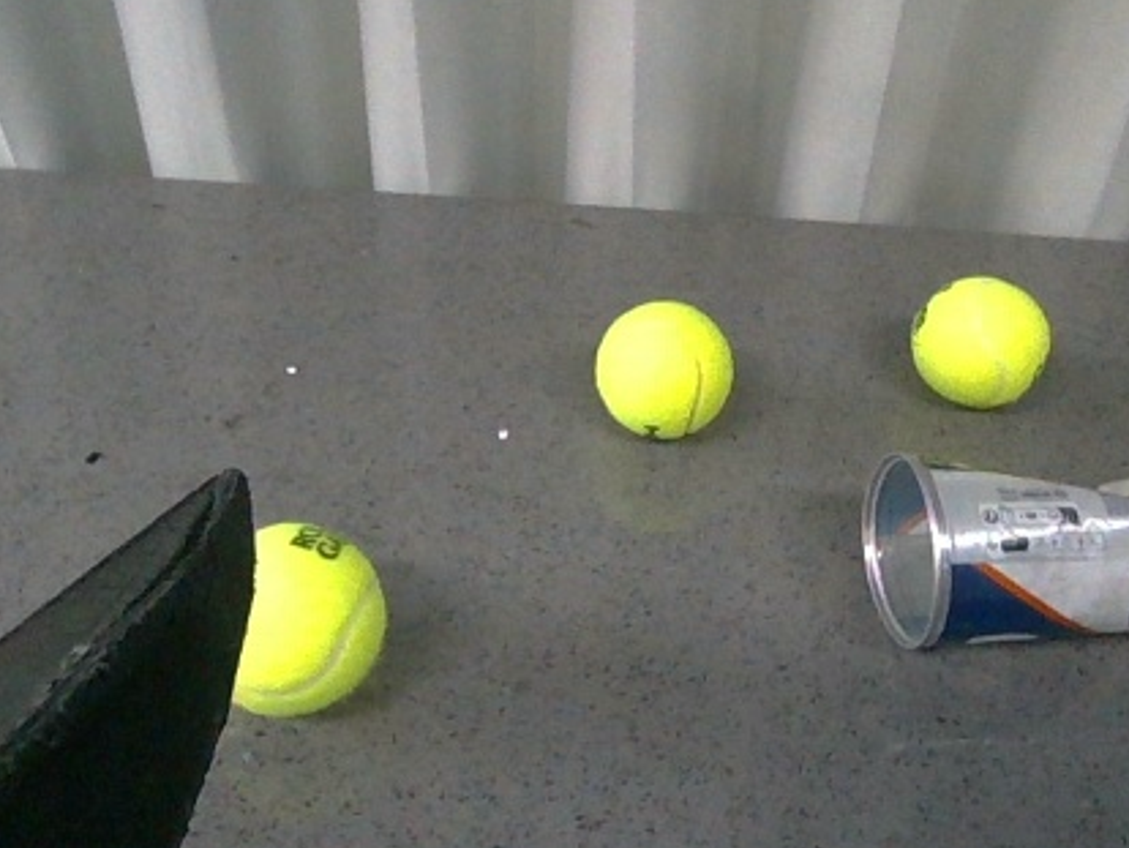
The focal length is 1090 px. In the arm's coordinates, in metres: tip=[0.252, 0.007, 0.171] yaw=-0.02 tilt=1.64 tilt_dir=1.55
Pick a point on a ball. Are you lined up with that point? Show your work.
Ball: pixel (320, 614)
Spot straight below the gripper: below the picture
Offset right in the picture ≈ -0.093 m
Offset up in the picture ≈ 0.201 m
Picture right, in the arm's axes = (cos(yaw), sin(yaw)) = (cos(-0.02), sin(-0.02)) = (1.000, -0.020)
Picture up, in the arm's axes = (-sin(yaw), cos(yaw)) = (0.020, 1.000)
Move = offset right × picture right + offset up × picture up = -0.093 × (1.000, -0.020) + 0.201 × (0.020, 1.000) = (-0.089, 0.203) m
New position = tip + move = (0.252, 0.007) + (-0.089, 0.203) = (0.163, 0.210) m
Length of the move = √((-0.089)² + 0.203²) = 0.222 m
Lined up (within 0.02 m)? 0.222 ≥ 0.02, so no
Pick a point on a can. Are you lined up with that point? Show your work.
Can: pixel (974, 557)
Spot straight below the gripper: below the picture
Offset right in the picture ≈ 0.137 m
Offset up in the picture ≈ 0.227 m
Picture right, in the arm's axes = (cos(yaw), sin(yaw)) = (cos(-0.02), sin(-0.02)) = (1.000, -0.020)
Picture up, in the arm's axes = (-sin(yaw), cos(yaw)) = (0.020, 1.000)
Move = offset right × picture right + offset up × picture up = 0.137 × (1.000, -0.020) + 0.227 × (0.020, 1.000) = (0.142, 0.224) m
New position = tip + move = (0.252, 0.007) + (0.142, 0.224) = (0.394, 0.231) m
Length of the move = √(0.142² + 0.224²) = 0.265 m
Lined up (within 0.02 m)? 0.265 ≥ 0.02, so no
